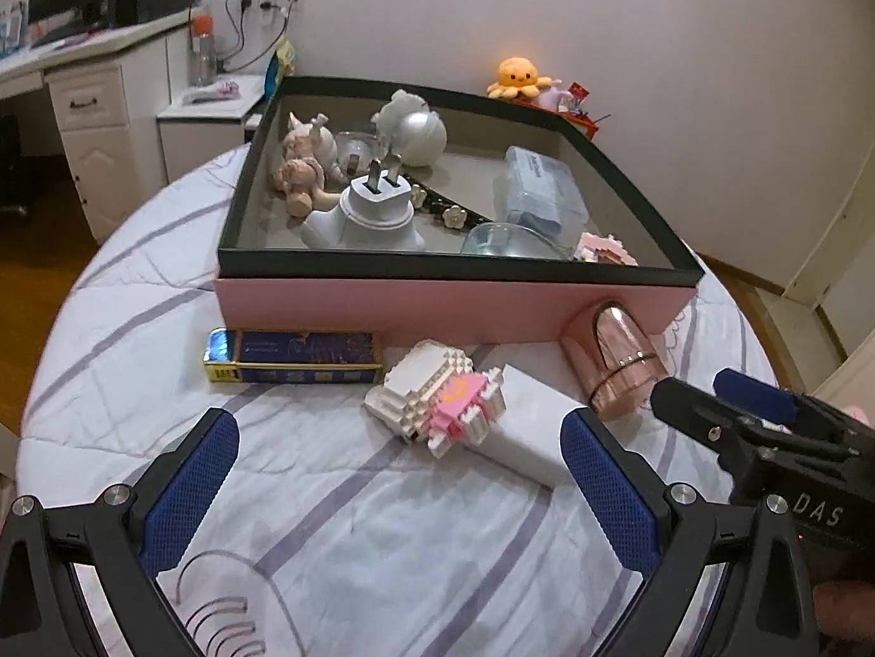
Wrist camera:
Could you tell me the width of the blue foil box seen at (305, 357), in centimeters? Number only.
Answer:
2.2
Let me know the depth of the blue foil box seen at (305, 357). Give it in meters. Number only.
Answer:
0.164
